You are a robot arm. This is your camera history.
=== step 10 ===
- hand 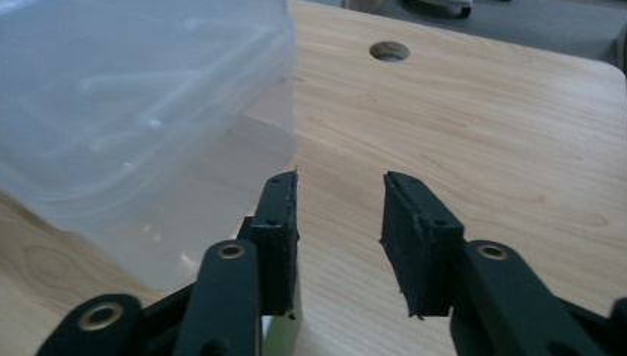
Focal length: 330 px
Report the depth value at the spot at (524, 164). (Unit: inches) 11.0 in.
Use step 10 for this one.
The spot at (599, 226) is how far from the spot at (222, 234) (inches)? 11.0 in.
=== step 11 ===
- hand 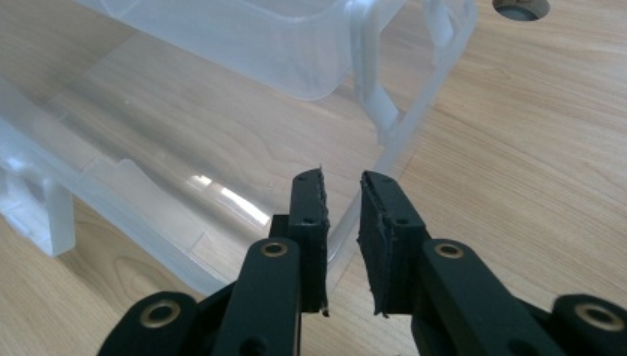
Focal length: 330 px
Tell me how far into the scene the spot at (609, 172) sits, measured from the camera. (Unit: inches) 8.6 in.
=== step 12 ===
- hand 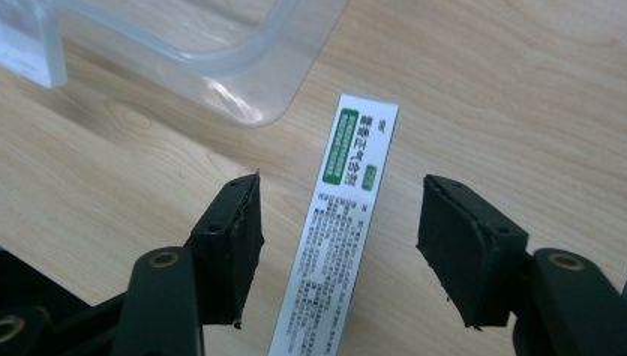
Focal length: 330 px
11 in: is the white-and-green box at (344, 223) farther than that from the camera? No.
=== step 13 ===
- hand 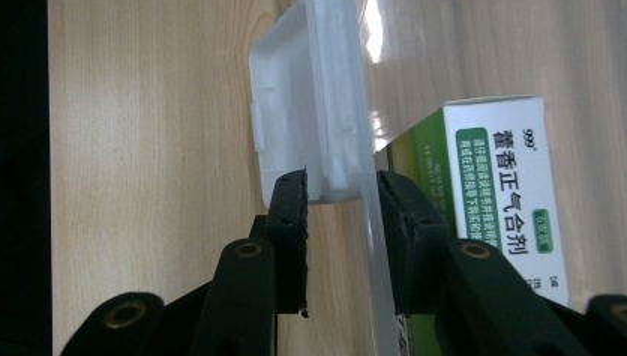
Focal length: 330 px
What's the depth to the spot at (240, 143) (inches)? 7.2 in.
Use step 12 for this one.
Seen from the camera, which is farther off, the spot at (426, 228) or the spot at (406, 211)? The spot at (406, 211).
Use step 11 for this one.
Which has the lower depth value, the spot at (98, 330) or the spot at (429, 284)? The spot at (429, 284).
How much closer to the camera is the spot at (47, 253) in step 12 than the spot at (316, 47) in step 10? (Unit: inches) 7.0 in.
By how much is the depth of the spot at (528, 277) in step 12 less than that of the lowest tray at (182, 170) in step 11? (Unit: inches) 7.1 in.
